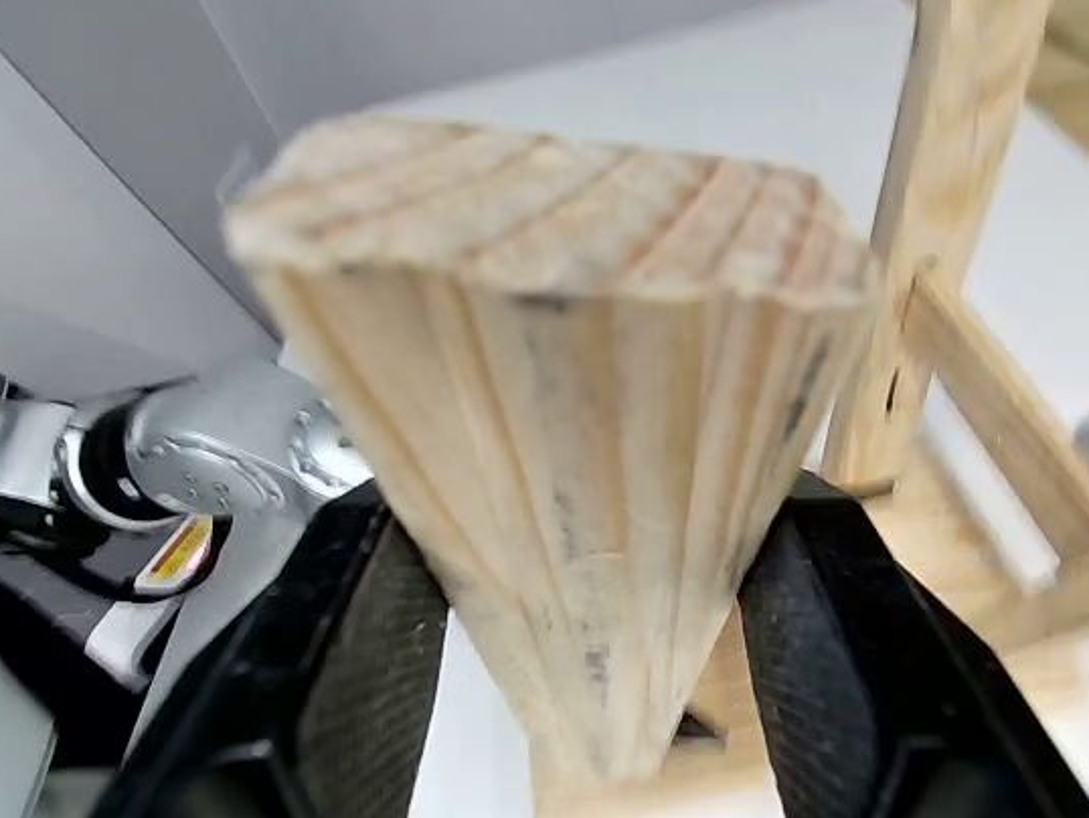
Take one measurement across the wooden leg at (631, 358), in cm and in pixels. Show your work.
Physical span ≈ 5.5 cm
Opposite edges: (390, 505), (849, 227)
Span in the image = √((849 - 390)² + (505 - 227)²) = 537 px
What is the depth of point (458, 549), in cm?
7.2
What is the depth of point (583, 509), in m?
0.065
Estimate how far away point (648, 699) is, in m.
0.107
